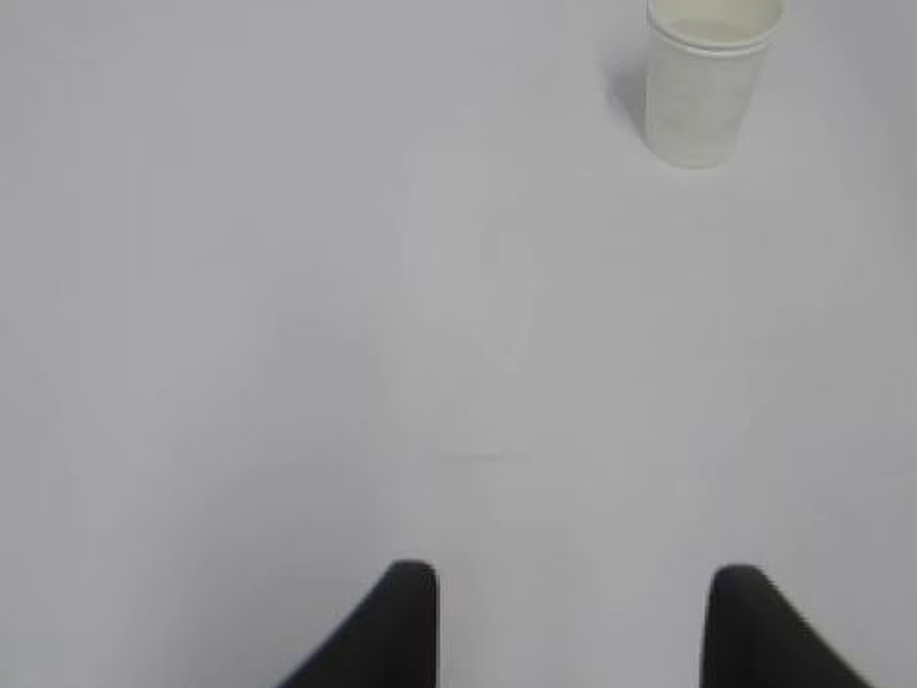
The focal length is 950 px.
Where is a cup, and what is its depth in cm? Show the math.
Location: (711, 16)
Edges: (647, 66), (759, 69)
Span in the image = √((759 − 647)² + (69 − 66)²) = 112 px
Actual span ≈ 5.8 cm
Depth = focal length × actual span ÷ span in the image = 950 × 5.8 ÷ 112 = 49.2 cm
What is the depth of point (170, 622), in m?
0.359
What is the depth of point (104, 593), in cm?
36.5
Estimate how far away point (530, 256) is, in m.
0.489
